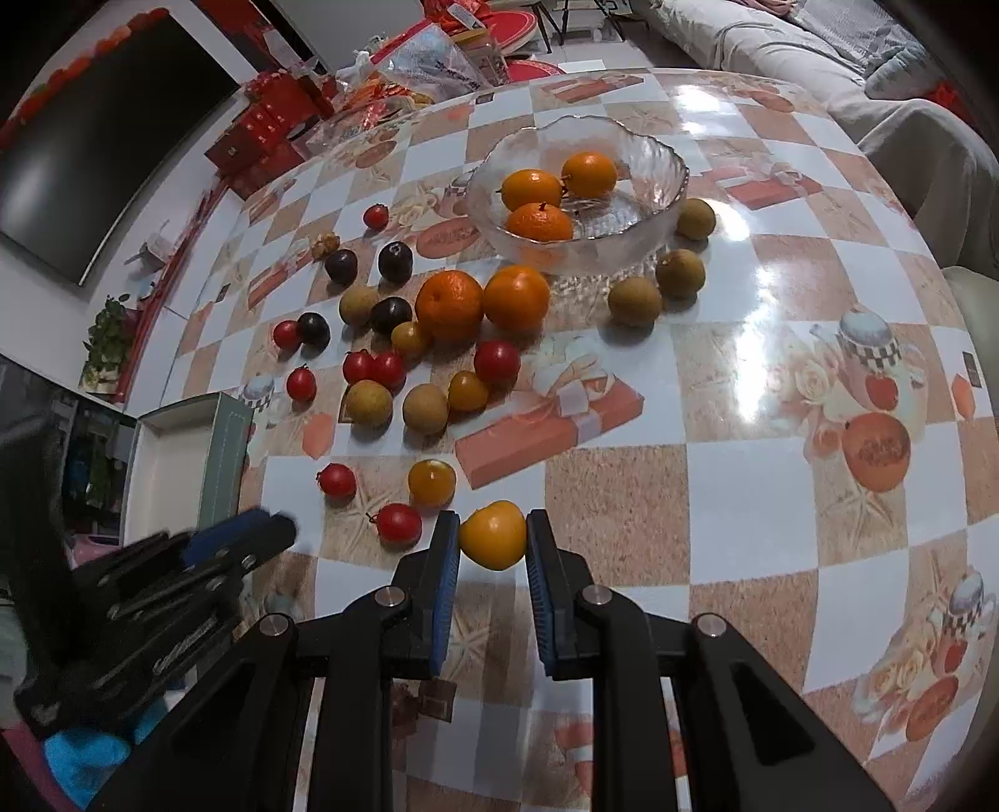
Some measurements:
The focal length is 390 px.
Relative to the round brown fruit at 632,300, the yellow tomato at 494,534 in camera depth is closer.
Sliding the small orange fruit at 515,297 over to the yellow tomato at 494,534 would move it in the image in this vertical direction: down.
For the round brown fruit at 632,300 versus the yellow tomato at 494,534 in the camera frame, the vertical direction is up.
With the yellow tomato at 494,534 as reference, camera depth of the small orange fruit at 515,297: farther.
